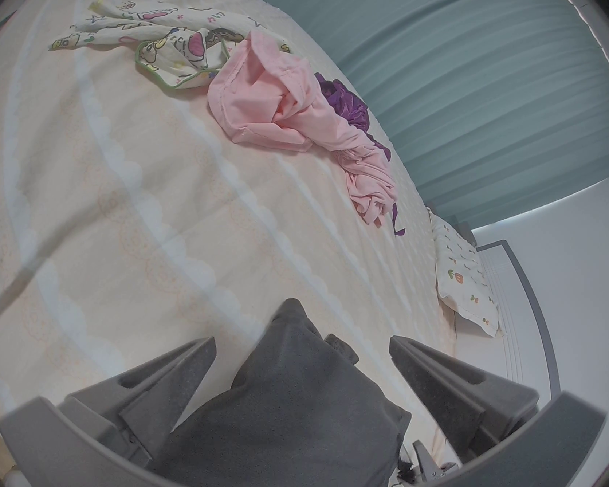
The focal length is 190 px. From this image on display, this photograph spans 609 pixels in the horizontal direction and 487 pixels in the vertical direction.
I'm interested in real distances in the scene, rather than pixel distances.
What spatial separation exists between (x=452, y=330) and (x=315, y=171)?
3.073 feet

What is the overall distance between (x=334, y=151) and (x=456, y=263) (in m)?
0.782

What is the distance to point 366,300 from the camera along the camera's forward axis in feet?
0.812

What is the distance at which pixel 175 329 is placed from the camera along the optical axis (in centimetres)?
9.4

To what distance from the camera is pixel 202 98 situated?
0.500 ft

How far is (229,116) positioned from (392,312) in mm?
354

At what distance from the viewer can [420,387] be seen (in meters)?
0.059

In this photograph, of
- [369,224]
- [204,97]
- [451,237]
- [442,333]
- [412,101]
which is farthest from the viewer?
[412,101]

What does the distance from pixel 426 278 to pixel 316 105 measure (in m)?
0.582

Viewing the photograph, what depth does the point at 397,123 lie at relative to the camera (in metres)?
1.148

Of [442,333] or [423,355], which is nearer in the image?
[423,355]

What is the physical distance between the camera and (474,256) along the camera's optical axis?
0.877 meters

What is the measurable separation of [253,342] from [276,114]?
22.0 cm

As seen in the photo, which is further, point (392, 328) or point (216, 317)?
point (392, 328)

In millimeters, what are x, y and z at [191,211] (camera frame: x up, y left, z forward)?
(24, 82, 124)

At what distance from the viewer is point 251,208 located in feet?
0.533

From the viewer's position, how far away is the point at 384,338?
10.12 inches

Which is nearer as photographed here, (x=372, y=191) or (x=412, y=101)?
(x=372, y=191)

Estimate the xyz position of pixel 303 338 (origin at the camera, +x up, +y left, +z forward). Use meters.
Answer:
(-0.069, 0.001, 0.128)

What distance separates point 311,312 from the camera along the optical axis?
17.4 cm

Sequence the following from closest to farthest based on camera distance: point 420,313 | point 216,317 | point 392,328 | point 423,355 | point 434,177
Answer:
point 423,355, point 216,317, point 392,328, point 420,313, point 434,177

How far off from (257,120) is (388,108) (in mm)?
1428

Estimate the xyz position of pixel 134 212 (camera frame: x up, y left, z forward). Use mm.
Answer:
(21, 109, 96)
